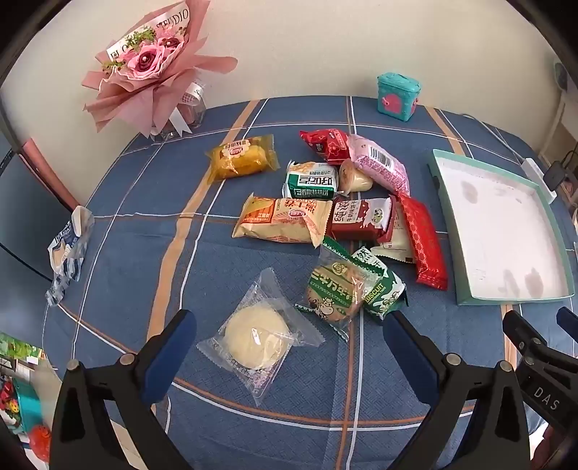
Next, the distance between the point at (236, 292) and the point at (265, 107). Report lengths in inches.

~16.3 in

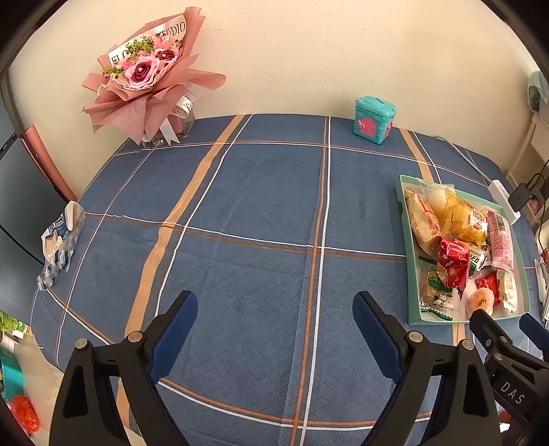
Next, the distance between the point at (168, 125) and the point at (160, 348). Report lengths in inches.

~18.8 in

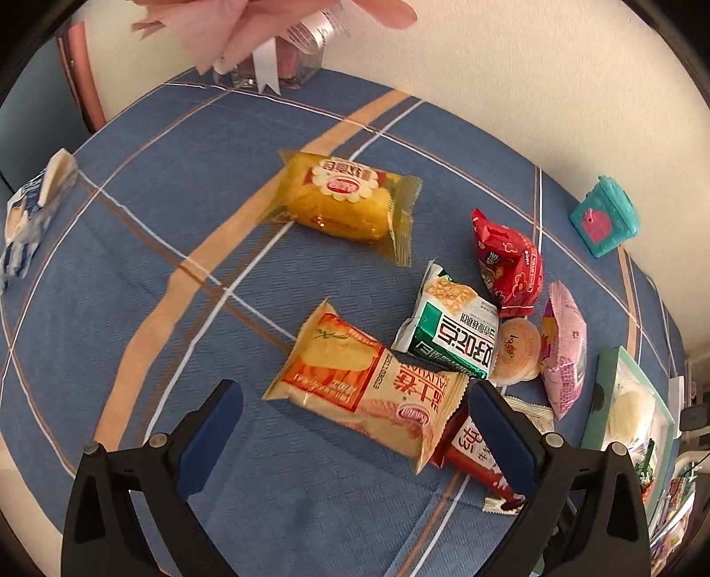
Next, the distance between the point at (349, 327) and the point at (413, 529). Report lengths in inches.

~5.4 in

